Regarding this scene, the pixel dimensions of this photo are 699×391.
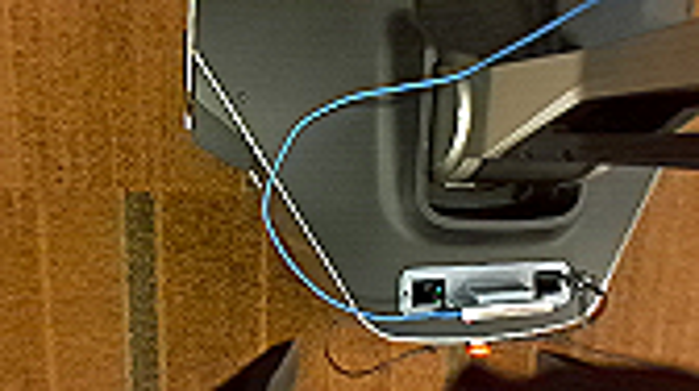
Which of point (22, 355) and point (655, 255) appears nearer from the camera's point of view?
point (22, 355)

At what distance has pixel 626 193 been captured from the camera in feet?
1.609

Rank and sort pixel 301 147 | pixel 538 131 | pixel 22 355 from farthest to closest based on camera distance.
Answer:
pixel 22 355 > pixel 301 147 > pixel 538 131

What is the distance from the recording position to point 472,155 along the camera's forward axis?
32.9 cm

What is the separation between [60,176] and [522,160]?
688mm

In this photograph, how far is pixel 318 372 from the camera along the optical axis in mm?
764

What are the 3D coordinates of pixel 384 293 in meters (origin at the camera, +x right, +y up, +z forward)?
(0.038, -0.104, 0.401)

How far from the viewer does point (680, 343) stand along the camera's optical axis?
97.2 cm

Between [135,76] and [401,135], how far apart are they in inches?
19.34

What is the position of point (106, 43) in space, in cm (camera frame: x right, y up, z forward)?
(-39.2, 24.6, 60.8)

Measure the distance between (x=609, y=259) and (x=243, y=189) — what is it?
569 mm

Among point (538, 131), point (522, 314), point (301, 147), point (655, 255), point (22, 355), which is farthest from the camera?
point (655, 255)

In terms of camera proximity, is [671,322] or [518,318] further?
[671,322]

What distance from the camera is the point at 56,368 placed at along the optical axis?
656 millimetres

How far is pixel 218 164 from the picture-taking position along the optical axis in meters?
0.669

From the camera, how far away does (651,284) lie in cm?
92.9

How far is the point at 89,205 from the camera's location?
0.633 m

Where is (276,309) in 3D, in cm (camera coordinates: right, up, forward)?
(-14.0, -22.0, 72.6)

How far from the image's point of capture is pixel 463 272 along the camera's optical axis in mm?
417

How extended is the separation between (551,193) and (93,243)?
70.8 cm

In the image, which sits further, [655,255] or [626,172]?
[655,255]

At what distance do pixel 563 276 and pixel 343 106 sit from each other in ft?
1.107

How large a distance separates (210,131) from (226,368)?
516mm
